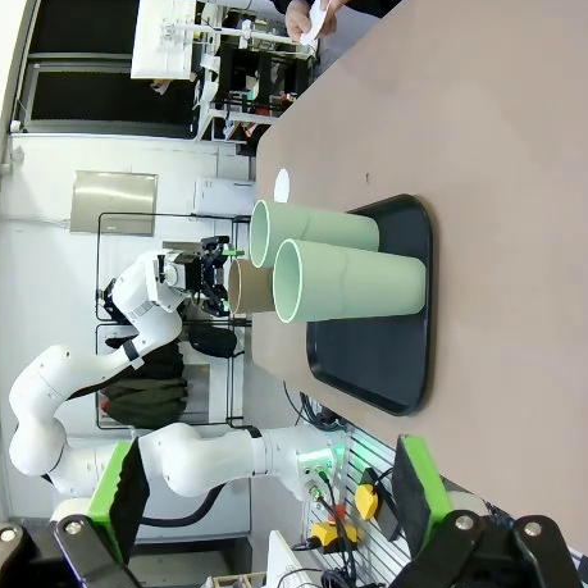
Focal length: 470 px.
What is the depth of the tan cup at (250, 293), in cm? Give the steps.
Real span ≈ 7.5 cm
Edge pixels: (249, 261), (252, 312)
Apparent span = √((252 - 249)² + (312 - 261)²) = 51 px
Distance = focal length · real span / apparent span = 470 · 7.5 / 51 = 69.1 cm
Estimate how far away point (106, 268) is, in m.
4.126
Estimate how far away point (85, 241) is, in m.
4.050
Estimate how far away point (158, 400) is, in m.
4.014
